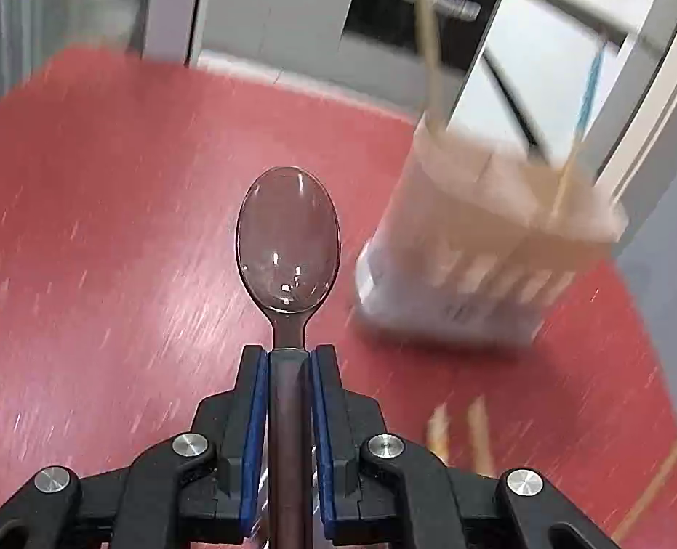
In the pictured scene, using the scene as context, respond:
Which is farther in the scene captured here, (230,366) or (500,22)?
(500,22)

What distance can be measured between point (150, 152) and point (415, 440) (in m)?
0.366

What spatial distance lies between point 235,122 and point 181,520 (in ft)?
1.644

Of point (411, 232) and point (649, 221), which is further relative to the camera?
point (649, 221)

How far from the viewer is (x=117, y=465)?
22.1 centimetres

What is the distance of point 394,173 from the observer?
0.526 metres

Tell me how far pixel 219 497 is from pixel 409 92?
2138 millimetres

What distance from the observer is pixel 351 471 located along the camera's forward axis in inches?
3.07

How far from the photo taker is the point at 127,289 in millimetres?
305

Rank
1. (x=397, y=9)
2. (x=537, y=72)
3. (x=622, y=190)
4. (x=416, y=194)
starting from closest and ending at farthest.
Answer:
1. (x=416, y=194)
2. (x=622, y=190)
3. (x=537, y=72)
4. (x=397, y=9)

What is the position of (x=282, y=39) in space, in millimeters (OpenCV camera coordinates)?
(-239, -1080, 1856)

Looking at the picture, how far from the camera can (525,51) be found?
0.964 metres

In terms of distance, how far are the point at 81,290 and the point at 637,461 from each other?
0.509m

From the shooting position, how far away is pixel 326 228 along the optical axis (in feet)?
0.559

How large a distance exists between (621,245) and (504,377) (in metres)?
0.420

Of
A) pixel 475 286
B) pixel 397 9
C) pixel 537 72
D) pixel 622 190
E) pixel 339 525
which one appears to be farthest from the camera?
pixel 397 9

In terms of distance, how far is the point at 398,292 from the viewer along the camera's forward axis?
32.9cm

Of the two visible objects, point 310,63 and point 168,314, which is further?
point 310,63

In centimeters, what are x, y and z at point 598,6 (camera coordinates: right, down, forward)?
(50.4, -48.0, 62.4)

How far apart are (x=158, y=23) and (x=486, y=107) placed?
94.8 cm

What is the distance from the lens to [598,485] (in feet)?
1.009

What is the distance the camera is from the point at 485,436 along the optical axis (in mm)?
314

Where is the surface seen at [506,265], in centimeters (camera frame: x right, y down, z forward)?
(12.0, -0.5, 30.4)
